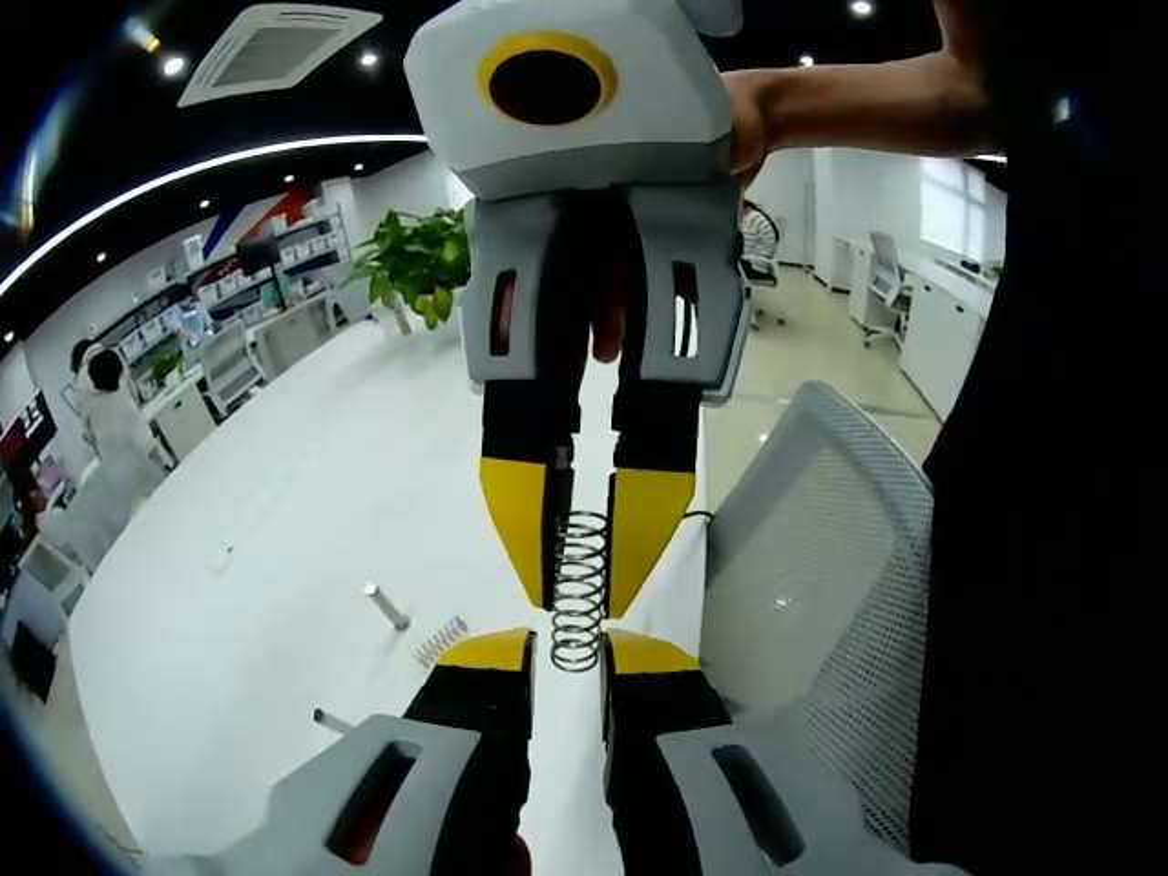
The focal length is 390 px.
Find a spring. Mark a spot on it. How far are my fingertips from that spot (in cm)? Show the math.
Where the fingertips would meet: pixel (586, 635), depth ~ 11.6 cm
Spring: pixel (577, 610), depth ~ 11.0 cm
Forward = object depth - fingertip depth = 11.0 - 11.6 = -0.6 cm
Right of the fingertips ~ -0.3 cm
Down from the fingertips ~ -1.2 cm
Distance = sqrt(forward**2 + right**2 + down**2) = sqrt((-0.6)**2 + (-0.3)**2 + (-1.2)**2) = 1.4 cm
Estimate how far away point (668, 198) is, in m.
0.089
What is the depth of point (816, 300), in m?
3.325
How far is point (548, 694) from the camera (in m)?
0.236
